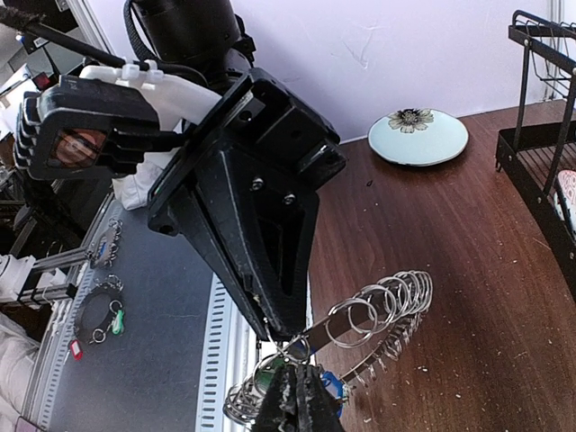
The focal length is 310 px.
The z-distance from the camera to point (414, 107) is 63.6 centimeters.
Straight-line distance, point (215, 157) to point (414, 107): 64.2 centimeters.
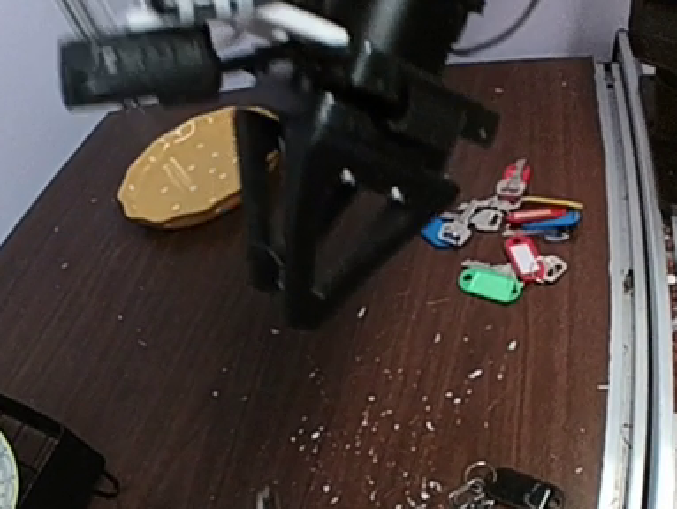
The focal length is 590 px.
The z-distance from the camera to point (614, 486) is 29.9 centimeters.
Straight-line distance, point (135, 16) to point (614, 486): 32.9 centimeters.
